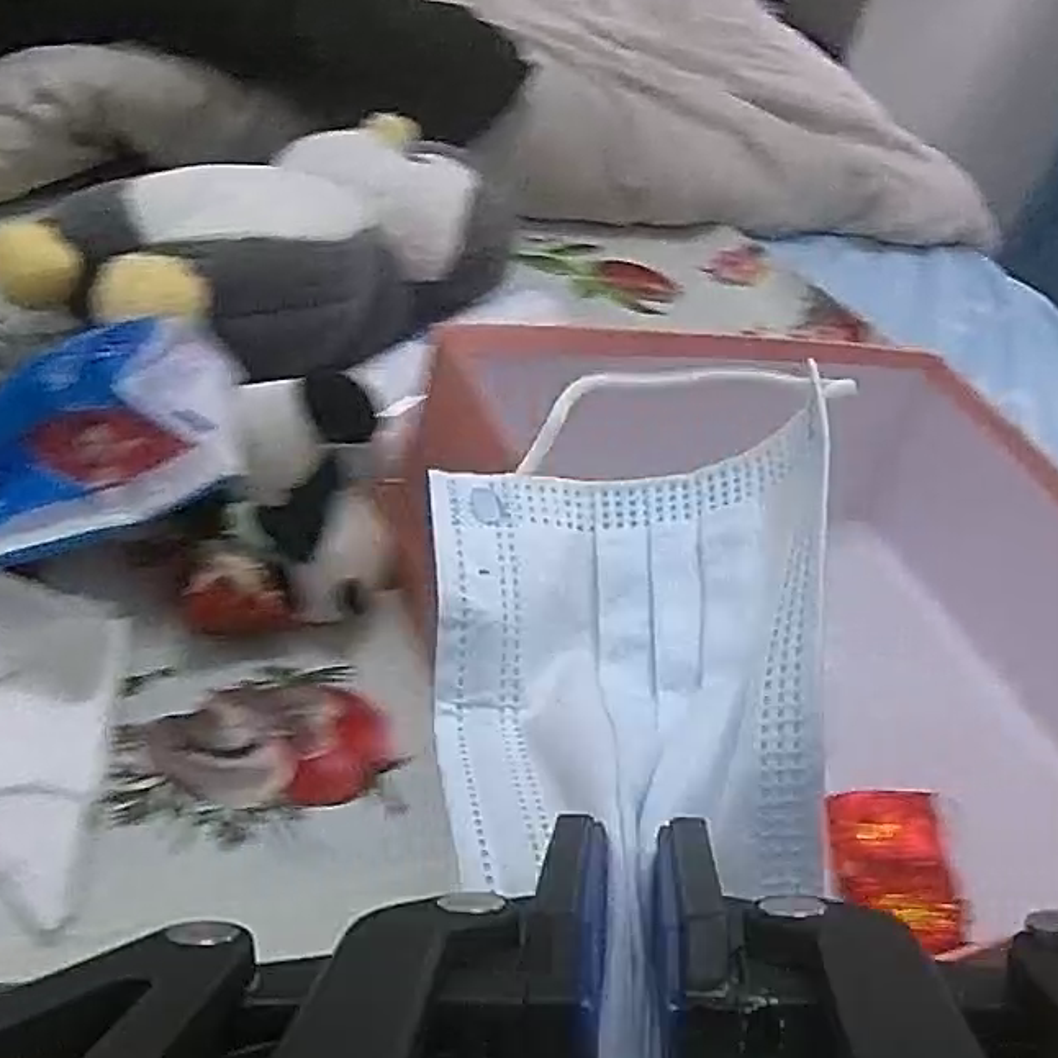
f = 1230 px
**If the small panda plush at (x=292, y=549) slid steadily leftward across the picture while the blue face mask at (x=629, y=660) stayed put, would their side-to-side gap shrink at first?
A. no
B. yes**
A.

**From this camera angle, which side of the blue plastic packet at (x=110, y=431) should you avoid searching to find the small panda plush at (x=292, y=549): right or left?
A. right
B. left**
B.

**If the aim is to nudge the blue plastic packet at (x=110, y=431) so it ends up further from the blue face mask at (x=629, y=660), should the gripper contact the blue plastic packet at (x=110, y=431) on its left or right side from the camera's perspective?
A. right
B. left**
A.

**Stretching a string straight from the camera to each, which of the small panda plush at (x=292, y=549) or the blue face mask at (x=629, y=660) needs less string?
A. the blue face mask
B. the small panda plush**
A.

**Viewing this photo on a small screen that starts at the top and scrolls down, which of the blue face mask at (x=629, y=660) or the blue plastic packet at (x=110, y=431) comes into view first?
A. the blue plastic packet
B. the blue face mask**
A.

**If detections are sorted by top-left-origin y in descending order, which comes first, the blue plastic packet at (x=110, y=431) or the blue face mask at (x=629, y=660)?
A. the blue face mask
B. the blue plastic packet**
A.

